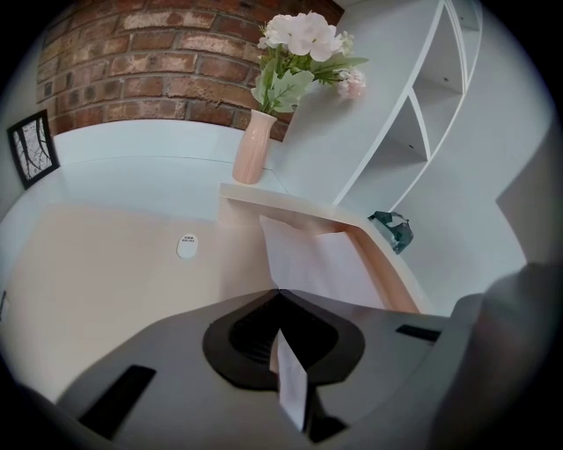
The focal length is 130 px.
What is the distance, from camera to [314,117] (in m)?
0.204

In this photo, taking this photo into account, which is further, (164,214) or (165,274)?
(164,214)

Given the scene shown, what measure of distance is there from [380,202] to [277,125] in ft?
1.254

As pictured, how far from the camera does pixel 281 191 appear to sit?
0.275 m

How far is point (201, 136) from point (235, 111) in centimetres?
12.5

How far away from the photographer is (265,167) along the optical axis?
337 millimetres

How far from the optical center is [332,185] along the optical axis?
18.5 cm

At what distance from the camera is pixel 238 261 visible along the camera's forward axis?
129 mm

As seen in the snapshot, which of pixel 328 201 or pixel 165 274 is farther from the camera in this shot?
pixel 328 201

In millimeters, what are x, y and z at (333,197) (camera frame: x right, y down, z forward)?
(80, -41, 185)

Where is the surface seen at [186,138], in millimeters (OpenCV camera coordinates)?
(-195, -183, 217)

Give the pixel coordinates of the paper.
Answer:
[290, 388]

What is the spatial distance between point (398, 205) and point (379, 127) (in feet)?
0.944

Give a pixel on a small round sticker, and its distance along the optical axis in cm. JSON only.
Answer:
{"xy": [186, 247], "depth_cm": 11.7}

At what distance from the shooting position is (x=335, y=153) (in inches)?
6.94

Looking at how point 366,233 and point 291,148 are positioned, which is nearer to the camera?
point 366,233

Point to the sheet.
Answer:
(321,264)

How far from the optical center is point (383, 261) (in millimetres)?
139

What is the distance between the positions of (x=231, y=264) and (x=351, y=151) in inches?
7.98

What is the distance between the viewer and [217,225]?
15.0 centimetres
